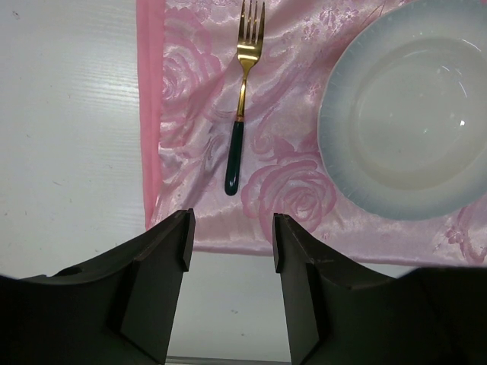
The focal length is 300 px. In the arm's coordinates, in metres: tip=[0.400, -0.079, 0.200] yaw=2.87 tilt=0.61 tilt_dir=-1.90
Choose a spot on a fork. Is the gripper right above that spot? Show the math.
Fork: pixel (242, 99)
Where the gripper would land: (232, 157)
Offset right in the image ≈ 0.010 m
Offset up in the image ≈ 0.060 m
Image right, in the arm's axes = (cos(yaw), sin(yaw)) = (cos(2.87), sin(2.87)) = (-0.963, 0.268)
Image up, in the arm's axes = (-sin(yaw), cos(yaw)) = (-0.268, -0.963)
Move = offset right × image right + offset up × image up = 0.010 × (-0.963, 0.268) + 0.060 × (-0.268, -0.963) = (-0.026, -0.055) m
New position = tip + move = (0.400, -0.079) + (-0.026, -0.055) = (0.374, -0.134) m
Distance to move = √((-0.026)² + (-0.055)²) = 0.061 m
Lined up (within 0.02 m)? 0.061 ≥ 0.02, so no
